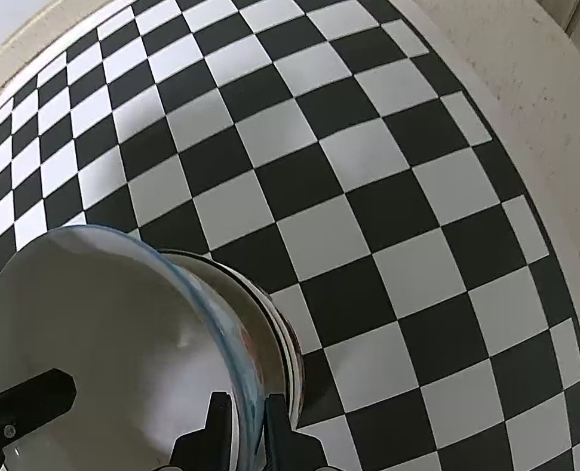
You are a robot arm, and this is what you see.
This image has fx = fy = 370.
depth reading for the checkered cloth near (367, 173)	21.2 cm
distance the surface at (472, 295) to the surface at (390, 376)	6.5 cm
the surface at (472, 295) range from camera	18.7 cm
